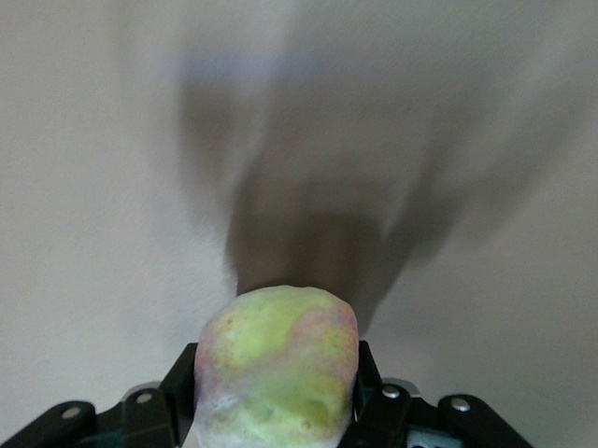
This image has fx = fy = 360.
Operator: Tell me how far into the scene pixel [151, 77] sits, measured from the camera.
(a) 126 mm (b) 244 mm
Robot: (a) 126 mm
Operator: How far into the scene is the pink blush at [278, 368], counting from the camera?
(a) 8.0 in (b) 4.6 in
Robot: (b) 4.6 in
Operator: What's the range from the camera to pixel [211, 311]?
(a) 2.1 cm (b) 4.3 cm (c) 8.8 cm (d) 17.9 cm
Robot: (d) 17.9 cm
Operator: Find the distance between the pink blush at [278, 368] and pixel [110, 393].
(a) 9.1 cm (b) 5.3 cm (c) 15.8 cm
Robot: (c) 15.8 cm
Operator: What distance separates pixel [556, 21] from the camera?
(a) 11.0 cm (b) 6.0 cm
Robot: (a) 11.0 cm
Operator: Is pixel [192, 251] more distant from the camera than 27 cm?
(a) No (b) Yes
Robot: (a) No
